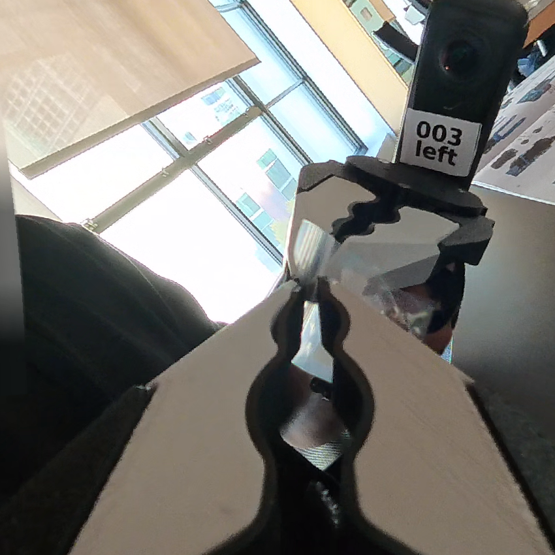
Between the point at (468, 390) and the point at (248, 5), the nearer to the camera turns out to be the point at (468, 390).
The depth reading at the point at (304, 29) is 485.9 centimetres.
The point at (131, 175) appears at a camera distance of 266.1 centimetres.
